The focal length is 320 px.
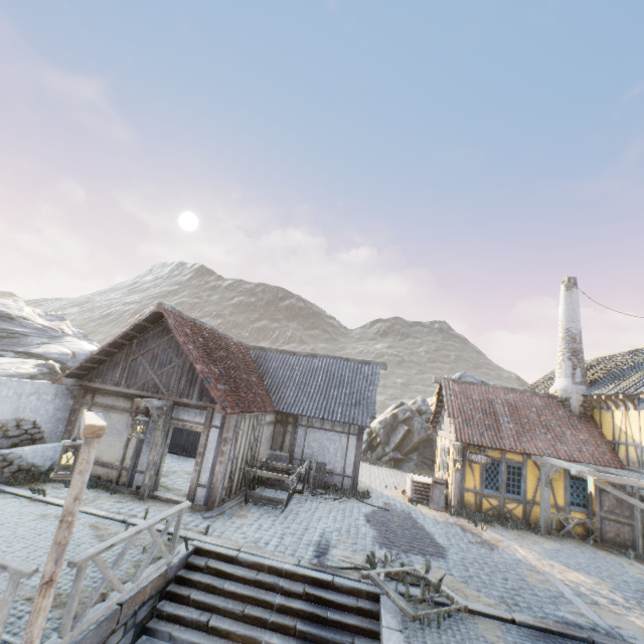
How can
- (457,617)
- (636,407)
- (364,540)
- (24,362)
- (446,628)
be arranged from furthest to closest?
(24,362) > (636,407) > (364,540) > (457,617) > (446,628)

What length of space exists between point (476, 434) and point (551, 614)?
7515 millimetres

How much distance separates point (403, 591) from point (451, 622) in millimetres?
1032

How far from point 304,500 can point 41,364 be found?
1296 centimetres

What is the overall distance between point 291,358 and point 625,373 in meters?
15.5

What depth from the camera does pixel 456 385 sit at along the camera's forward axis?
16672 millimetres

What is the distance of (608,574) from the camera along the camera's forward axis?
990 cm

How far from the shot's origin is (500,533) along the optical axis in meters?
12.0

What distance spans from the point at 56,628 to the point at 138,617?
1.68 m

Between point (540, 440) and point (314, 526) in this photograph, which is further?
point (540, 440)

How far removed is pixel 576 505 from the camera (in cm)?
1320

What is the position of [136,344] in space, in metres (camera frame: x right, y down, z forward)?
(-6.44, 0.78, 11.16)

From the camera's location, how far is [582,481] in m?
13.4

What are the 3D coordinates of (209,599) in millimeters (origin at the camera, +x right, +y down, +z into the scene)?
(-2332, 5761, 6691)

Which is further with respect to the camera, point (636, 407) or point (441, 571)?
point (636, 407)

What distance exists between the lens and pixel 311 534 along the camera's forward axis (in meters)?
9.28

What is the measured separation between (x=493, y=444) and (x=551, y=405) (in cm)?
448

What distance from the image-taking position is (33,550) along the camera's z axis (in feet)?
21.2

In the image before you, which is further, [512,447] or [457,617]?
[512,447]

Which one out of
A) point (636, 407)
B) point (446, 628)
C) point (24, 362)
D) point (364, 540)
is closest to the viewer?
point (446, 628)

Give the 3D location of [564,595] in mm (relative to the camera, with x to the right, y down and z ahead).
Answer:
(6112, 6900, 8133)

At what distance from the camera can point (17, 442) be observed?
9.98m

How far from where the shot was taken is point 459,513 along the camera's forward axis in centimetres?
1336
